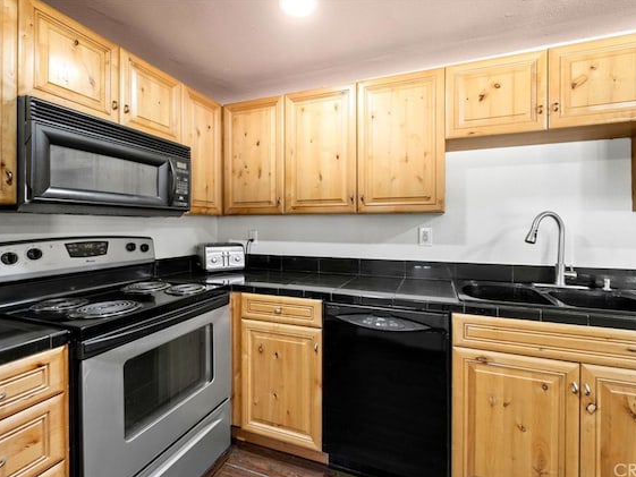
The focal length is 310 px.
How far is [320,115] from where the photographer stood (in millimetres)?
1980

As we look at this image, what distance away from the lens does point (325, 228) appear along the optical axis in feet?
7.55

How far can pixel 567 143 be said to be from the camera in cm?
175

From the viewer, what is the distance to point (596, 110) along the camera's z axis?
1.45 metres

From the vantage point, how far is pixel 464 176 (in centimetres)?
196

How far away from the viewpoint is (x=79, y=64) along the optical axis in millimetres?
1387

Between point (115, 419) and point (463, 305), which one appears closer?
point (115, 419)

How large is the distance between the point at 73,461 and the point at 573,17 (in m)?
2.80

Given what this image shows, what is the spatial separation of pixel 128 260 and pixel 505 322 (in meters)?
2.01

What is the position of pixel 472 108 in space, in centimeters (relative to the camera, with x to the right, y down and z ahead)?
(83, -70, 166)

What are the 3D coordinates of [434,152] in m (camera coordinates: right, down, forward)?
(0.66, -0.48, 1.74)

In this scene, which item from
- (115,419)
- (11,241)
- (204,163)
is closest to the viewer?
(115,419)

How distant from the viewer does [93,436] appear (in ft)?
3.57

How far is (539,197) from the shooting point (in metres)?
1.80

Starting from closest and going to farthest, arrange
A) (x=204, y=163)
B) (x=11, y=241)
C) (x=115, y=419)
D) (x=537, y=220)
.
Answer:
1. (x=115, y=419)
2. (x=11, y=241)
3. (x=537, y=220)
4. (x=204, y=163)

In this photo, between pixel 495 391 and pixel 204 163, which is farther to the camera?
pixel 204 163

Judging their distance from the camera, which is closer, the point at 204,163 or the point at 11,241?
the point at 11,241

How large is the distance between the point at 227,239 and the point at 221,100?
43.6 inches

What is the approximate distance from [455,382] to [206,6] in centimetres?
206

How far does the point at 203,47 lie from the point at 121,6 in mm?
410

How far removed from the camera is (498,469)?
135 centimetres

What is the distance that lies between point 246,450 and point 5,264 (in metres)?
1.54

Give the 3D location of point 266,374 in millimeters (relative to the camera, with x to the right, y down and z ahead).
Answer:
(-288, 771, 1763)
